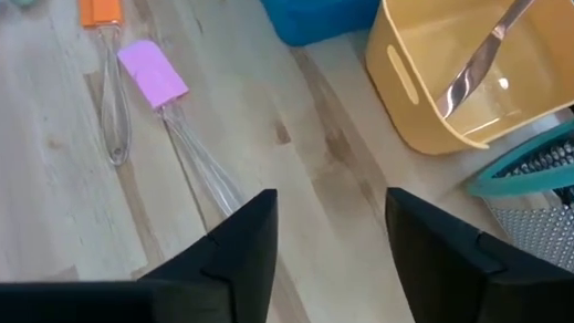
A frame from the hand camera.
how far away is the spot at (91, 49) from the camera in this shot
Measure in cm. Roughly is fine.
approx. 29 cm
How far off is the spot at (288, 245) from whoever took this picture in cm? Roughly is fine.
approx. 27 cm
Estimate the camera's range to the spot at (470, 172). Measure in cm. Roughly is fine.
approx. 31 cm
